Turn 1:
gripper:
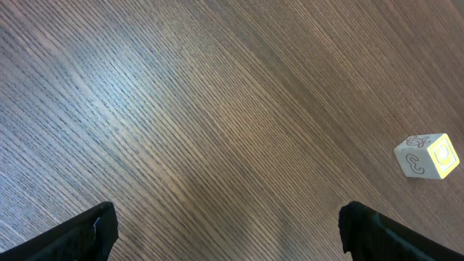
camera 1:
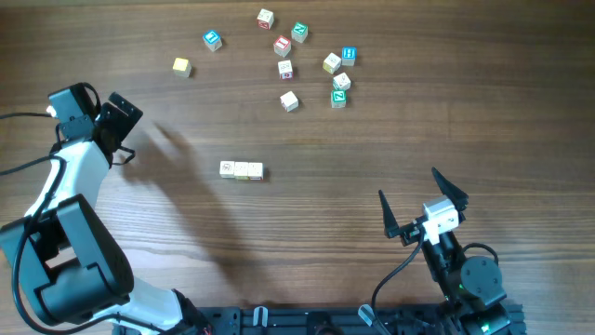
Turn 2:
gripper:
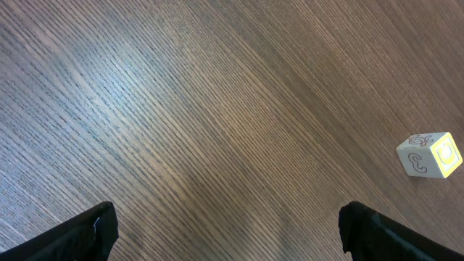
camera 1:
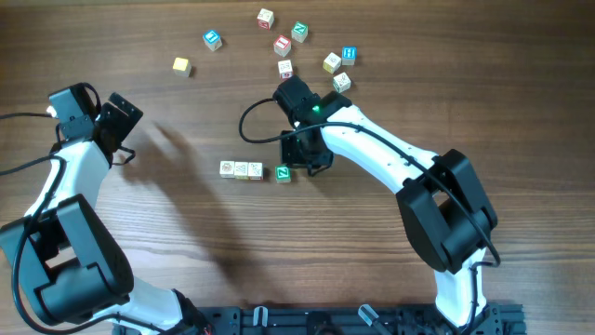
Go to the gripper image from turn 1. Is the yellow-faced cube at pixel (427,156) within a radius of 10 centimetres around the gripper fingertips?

Nope.

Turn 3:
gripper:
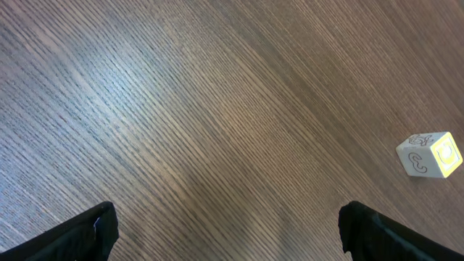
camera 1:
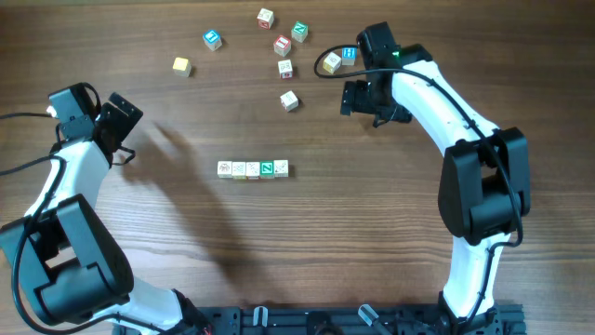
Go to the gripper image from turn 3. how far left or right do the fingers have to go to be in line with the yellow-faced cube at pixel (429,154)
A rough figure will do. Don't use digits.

Right seventeen centimetres.

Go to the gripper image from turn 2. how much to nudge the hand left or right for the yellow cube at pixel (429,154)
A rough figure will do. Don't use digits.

Right seventeen centimetres.

